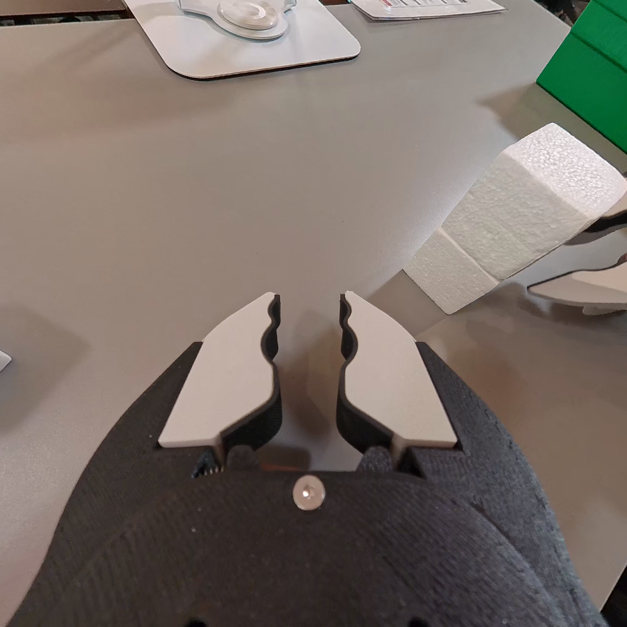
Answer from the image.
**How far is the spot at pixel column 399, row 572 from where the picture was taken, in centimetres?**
4.1 centimetres

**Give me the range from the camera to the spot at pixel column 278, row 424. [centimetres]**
7.7 centimetres

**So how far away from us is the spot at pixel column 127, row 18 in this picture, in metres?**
0.274 metres

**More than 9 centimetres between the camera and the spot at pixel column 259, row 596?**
no

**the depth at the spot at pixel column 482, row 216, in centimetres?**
13.7 centimetres

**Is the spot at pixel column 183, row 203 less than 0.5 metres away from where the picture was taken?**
yes

